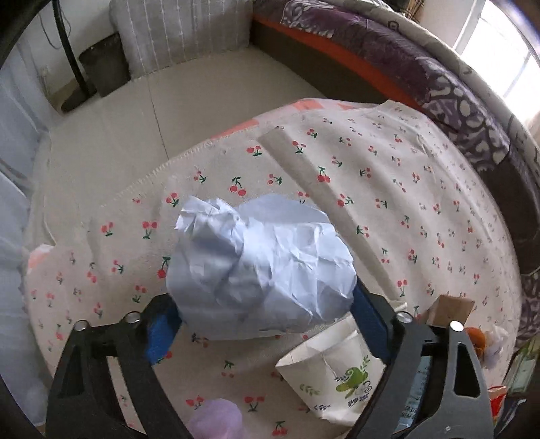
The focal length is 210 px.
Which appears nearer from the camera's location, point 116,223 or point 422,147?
point 116,223

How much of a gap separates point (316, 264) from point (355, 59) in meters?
0.620

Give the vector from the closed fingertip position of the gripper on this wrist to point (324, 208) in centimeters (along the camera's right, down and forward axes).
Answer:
(4.5, -4.5, 3.8)

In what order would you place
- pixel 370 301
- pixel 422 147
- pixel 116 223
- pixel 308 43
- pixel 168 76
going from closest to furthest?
1. pixel 370 301
2. pixel 116 223
3. pixel 422 147
4. pixel 308 43
5. pixel 168 76

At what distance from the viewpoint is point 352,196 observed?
0.175 metres

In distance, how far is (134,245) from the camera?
142mm

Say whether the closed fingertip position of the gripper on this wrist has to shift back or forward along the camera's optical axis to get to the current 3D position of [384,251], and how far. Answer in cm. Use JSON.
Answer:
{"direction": "forward", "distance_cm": 2.7}

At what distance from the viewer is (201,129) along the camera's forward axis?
1.823 ft

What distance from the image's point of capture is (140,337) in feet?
0.199

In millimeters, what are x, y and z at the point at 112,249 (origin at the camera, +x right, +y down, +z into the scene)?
(-133, 24, 137)

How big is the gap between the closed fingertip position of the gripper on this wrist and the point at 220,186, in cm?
8.5

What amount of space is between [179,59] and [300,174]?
3.382 feet

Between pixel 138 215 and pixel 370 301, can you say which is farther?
pixel 138 215

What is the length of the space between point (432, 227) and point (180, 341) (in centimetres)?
25.7

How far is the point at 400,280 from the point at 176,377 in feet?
0.644

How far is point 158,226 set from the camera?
15.0 cm

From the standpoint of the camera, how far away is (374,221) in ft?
0.548

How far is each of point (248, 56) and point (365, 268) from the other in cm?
106.6

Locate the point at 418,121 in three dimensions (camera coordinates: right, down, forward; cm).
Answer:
(25.3, -17.1, 25.8)

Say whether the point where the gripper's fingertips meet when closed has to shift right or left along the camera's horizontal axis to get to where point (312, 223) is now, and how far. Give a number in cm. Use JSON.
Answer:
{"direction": "right", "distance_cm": 2.1}

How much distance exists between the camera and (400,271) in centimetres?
15.3

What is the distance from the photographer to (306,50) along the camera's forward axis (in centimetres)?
57.4

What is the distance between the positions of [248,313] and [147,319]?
1.76 inches

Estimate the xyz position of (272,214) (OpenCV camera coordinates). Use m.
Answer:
(0.001, -0.003, 0.103)

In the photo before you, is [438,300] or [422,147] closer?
[438,300]

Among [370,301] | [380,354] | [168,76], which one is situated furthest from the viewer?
[168,76]

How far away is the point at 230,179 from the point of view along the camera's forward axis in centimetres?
17.2
